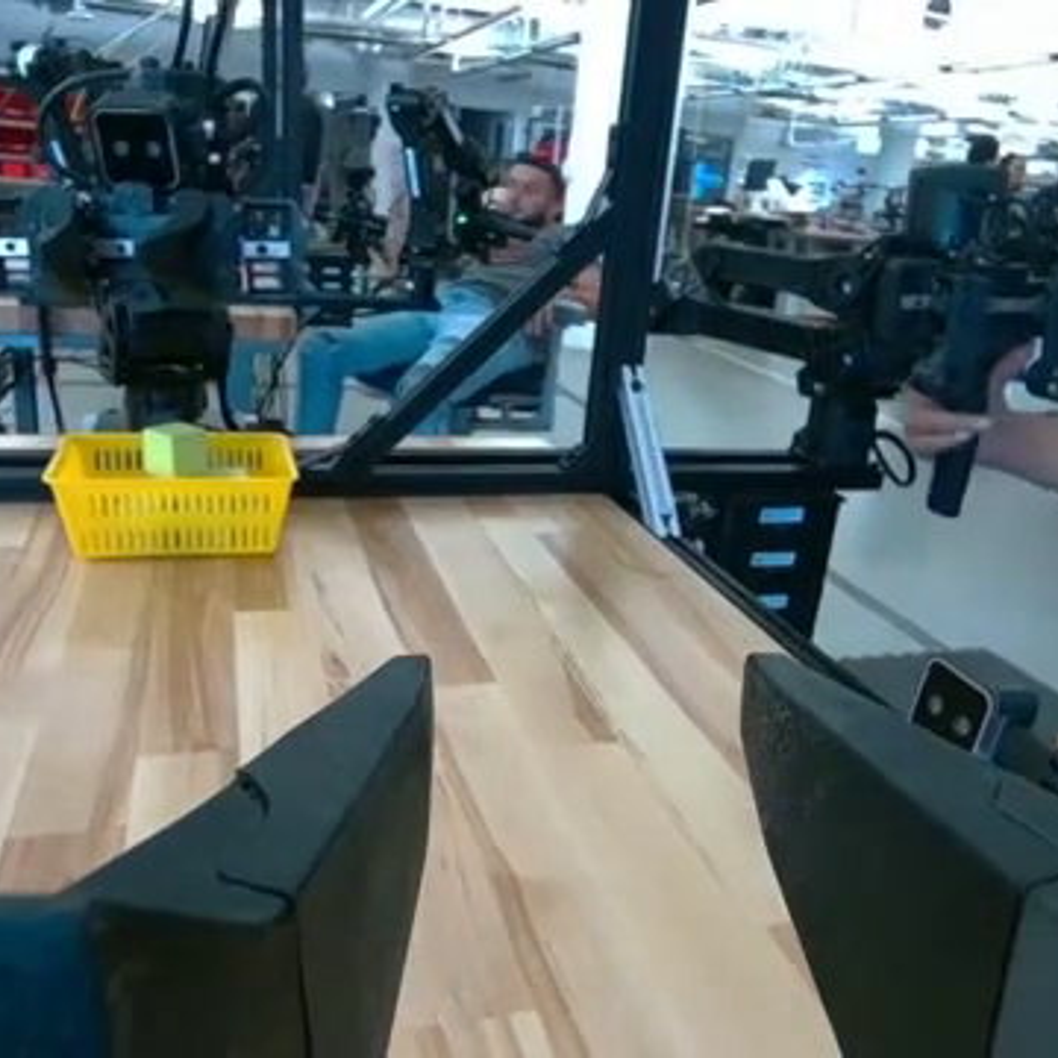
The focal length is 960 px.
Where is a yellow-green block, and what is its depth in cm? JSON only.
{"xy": [171, 442], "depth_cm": 62.2}
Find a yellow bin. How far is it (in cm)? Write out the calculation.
Pixel: (139, 515)
Opposite edges: (54, 495), (289, 495)
Size in pixels = 289 - 54 = 235 px
Real size ≈ 14.3 cm
Depth = focal length × real size / size in pixels = 960 × 14.3 / 235 = 58.4 cm
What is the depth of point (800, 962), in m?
0.33
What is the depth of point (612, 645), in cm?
55.8
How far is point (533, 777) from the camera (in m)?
0.43
